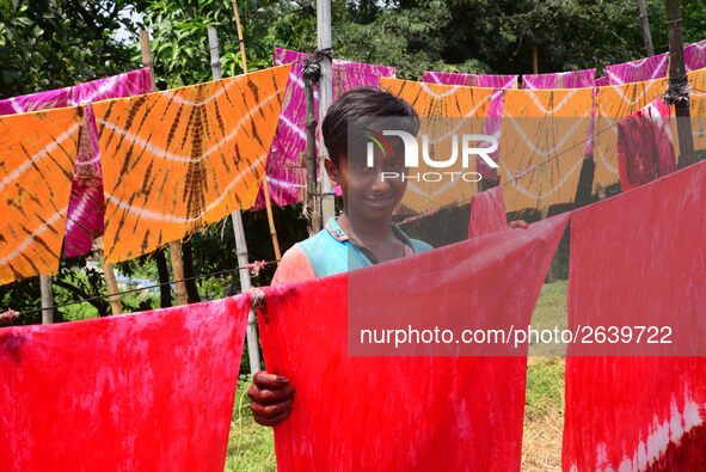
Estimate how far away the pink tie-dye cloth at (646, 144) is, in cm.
265.6
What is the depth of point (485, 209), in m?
2.070
